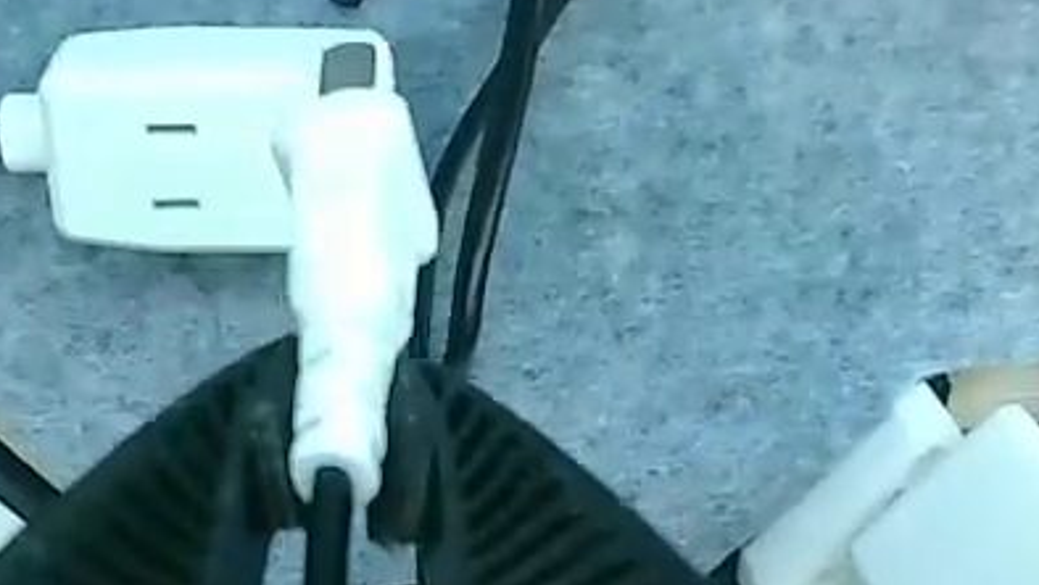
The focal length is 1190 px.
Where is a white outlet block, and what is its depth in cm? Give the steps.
Pixel: (185, 140)
Edge pixels: (196, 27), (196, 251)
Apparent size = 251 - 27 = 224 px
True size ≈ 3.2 cm
Depth = focal length * true size / apparent size = 1190 * 3.2 / 224 = 17.0 cm
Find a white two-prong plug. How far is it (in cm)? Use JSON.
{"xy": [357, 235], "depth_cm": 12.4}
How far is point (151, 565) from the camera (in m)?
0.094
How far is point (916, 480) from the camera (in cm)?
21.2
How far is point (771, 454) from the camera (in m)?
0.225
